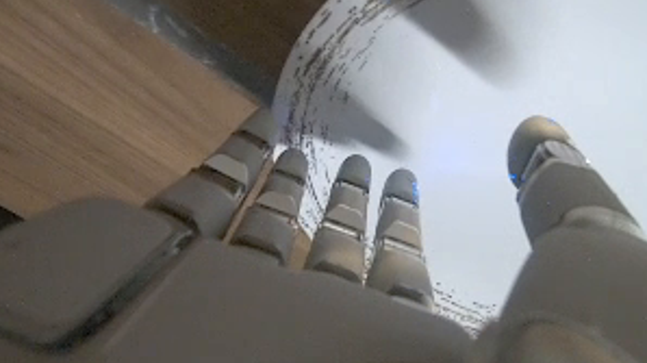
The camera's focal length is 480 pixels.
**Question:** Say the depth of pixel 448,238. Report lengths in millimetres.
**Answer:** 245 millimetres

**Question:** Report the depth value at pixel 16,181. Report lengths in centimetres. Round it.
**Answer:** 33 centimetres

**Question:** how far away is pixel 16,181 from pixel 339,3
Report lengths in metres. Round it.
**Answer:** 0.26 metres

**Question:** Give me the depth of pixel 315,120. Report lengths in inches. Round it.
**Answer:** 8 inches

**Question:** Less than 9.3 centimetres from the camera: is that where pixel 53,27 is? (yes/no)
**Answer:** No

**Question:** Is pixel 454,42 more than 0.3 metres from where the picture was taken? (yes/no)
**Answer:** No

